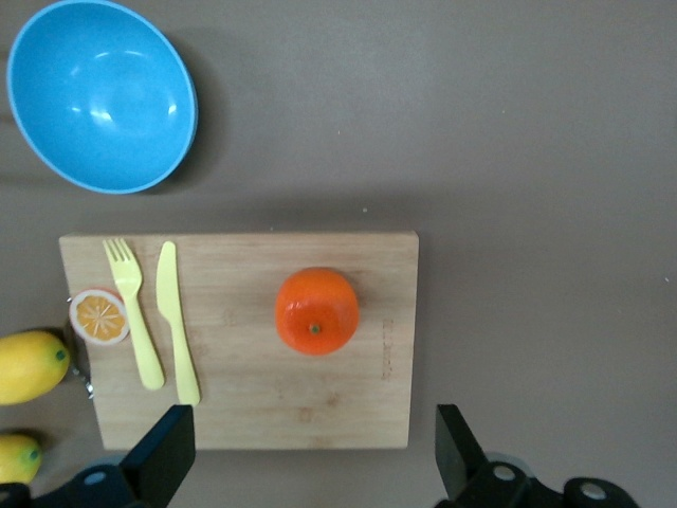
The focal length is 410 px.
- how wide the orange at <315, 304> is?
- around 0.071m
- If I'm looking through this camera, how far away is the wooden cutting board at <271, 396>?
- around 0.424m
